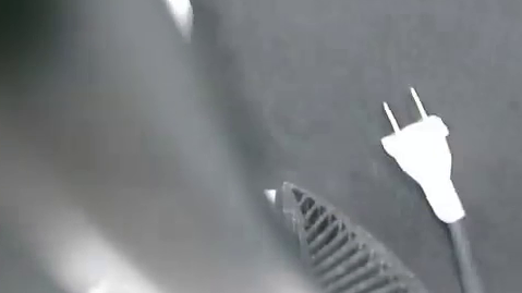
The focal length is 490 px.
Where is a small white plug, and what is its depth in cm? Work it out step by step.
Position in the image: (420, 147)
Edge pixels: (407, 173), (446, 142)
Size in pixels = √((446 − 407)² + (173 − 142)²) = 50 px
Physical size ≈ 2.1 cm
Distance from the camera = focal length × physical size ÷ size in pixels = 490 × 2.1 ÷ 50 = 20.6 cm
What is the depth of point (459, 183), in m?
0.209
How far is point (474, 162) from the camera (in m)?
0.209
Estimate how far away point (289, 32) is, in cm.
20.3
